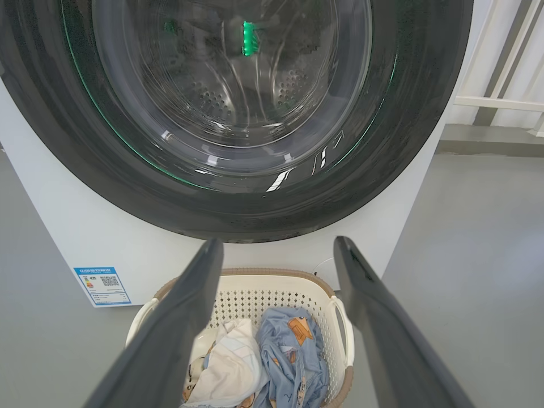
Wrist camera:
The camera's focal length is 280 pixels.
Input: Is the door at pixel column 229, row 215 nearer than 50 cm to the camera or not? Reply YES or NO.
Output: YES
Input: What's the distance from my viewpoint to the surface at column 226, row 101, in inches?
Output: Roughly 15.0 in
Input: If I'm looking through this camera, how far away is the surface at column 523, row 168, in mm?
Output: Roughly 1151 mm
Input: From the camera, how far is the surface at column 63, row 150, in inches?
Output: Roughly 12.8 in
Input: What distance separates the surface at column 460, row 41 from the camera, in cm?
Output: Roughly 26.4 cm
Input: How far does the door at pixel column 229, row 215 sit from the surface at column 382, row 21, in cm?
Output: Roughly 28.7 cm
